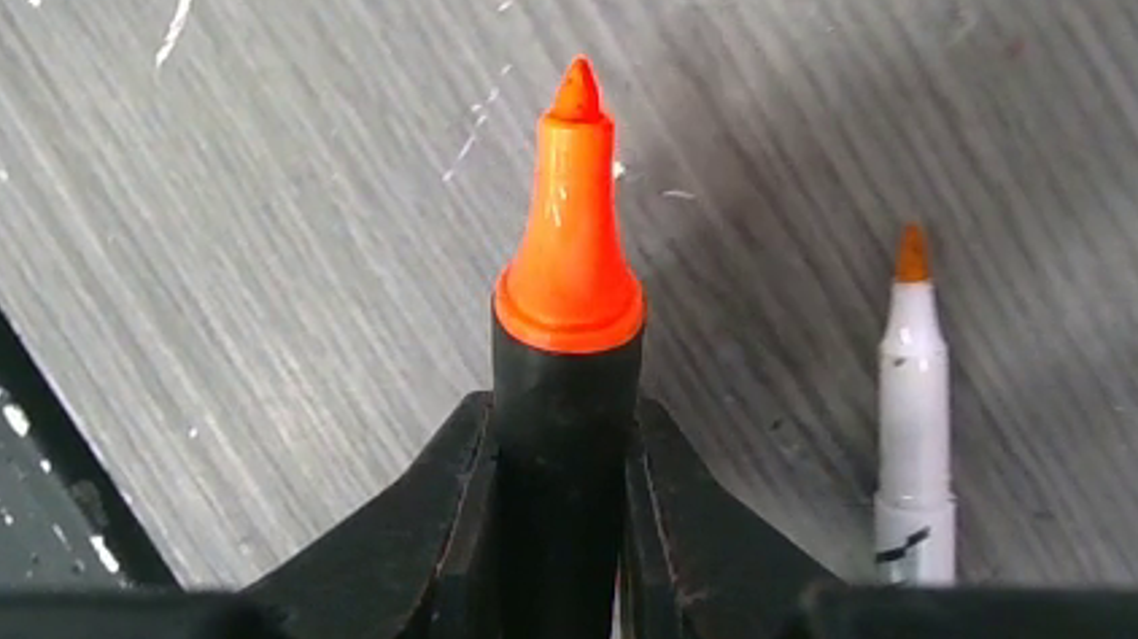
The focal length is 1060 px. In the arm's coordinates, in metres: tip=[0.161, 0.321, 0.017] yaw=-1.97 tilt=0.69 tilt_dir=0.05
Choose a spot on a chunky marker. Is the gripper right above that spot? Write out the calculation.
Chunky marker: at (562, 524)
Spot straight below the gripper: (580, 401)
Error right in the picture ~ 0.011 m
Error up in the picture ~ -0.001 m
Picture right, in the arm's axes = (cos(yaw), sin(yaw)) = (cos(-1.97), sin(-1.97)) = (-0.389, -0.921)
Picture up, in the arm's axes = (-sin(yaw), cos(yaw)) = (0.921, -0.389)
Move = error right * picture right + error up * picture up = 0.011 * (-0.389, -0.921) + (-0.001) * (0.921, -0.389) = (-0.005, -0.010) m
New position = tip + move = (0.161, 0.321) + (-0.005, -0.010) = (0.156, 0.311) m
Length of the move = sqrt((-0.005)**2 + (-0.010)**2) = 0.011 m
Lined up (within 0.02 m)? 0.011 < 0.02, so yes
